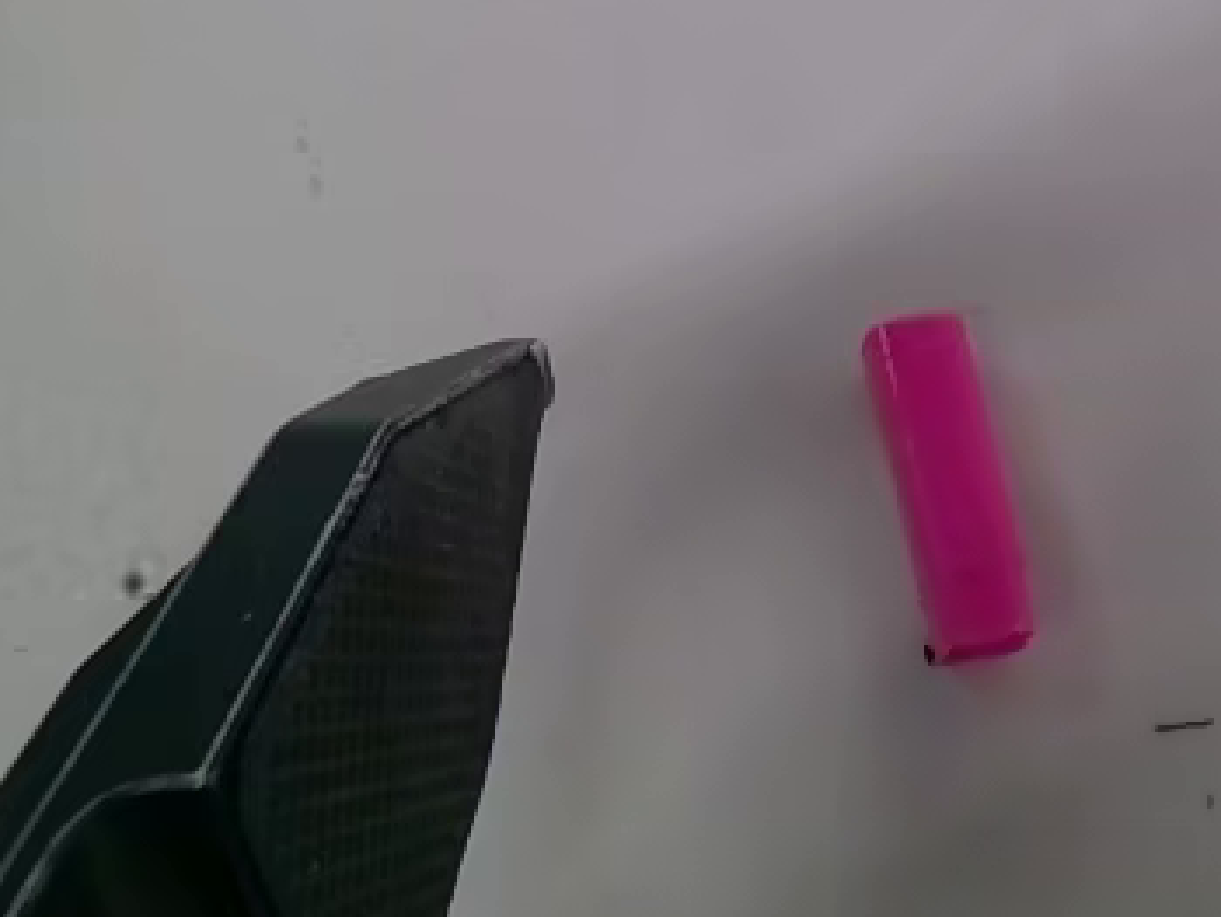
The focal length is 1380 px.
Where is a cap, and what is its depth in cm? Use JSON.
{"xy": [943, 489], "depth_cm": 12.2}
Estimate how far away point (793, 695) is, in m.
0.120
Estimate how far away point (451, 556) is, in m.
0.081
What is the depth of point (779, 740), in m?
0.118
